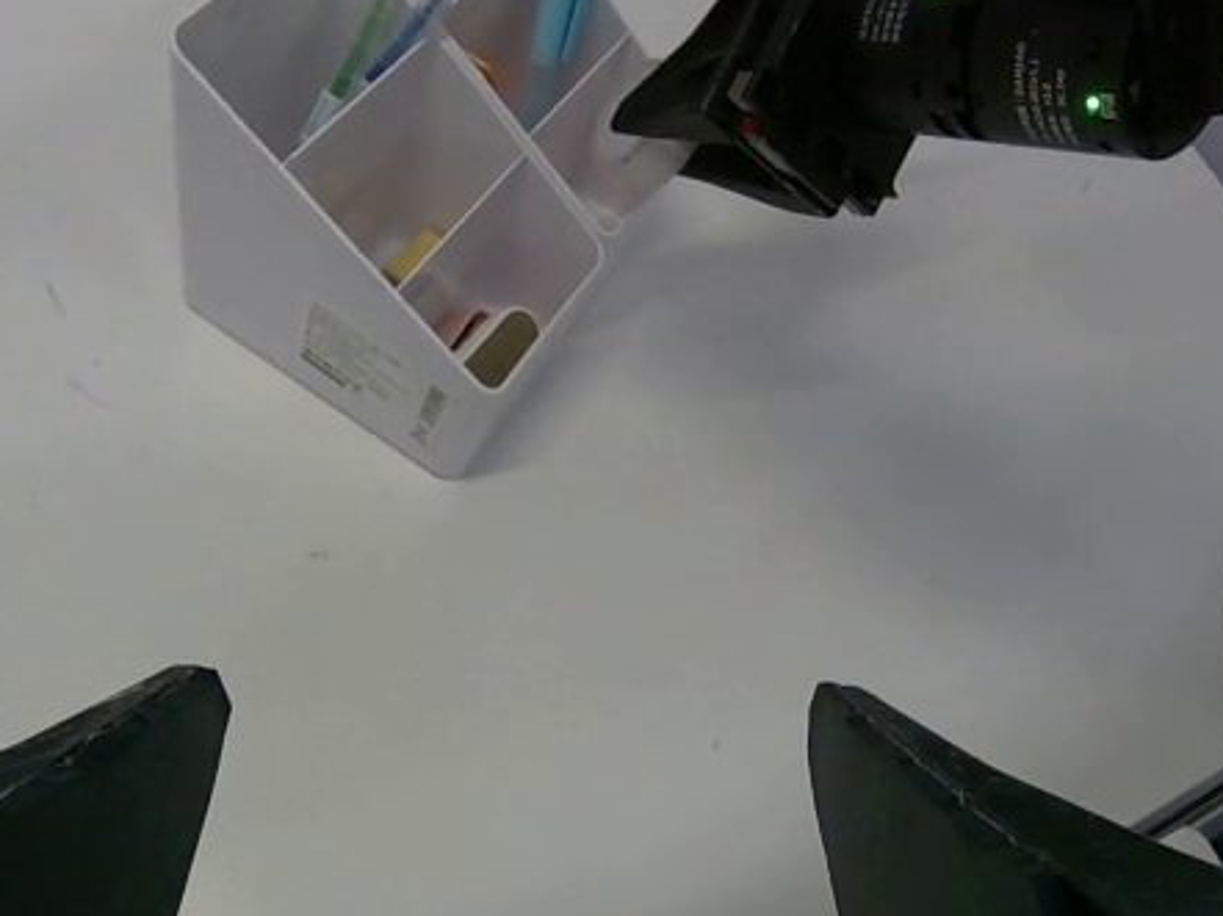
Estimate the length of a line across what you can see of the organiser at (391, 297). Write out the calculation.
True size ≈ 17.1 cm
Edges: (210, 1), (601, 268)
Size in pixels = √((601 − 210)² + (268 − 1)²) = 473 px
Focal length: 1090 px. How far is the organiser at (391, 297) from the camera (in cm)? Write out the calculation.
Depth = focal length × true size ÷ size in pixels = 1090 × 17.1 ÷ 473 = 39.4 cm
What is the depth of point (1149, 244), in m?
0.668
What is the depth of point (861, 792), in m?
0.125
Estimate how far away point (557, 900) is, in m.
0.402
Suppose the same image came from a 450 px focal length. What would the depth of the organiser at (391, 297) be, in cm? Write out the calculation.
Depth = focal length × true size ÷ size in pixels = 450 × 17.1 ÷ 473 = 16.3 cm
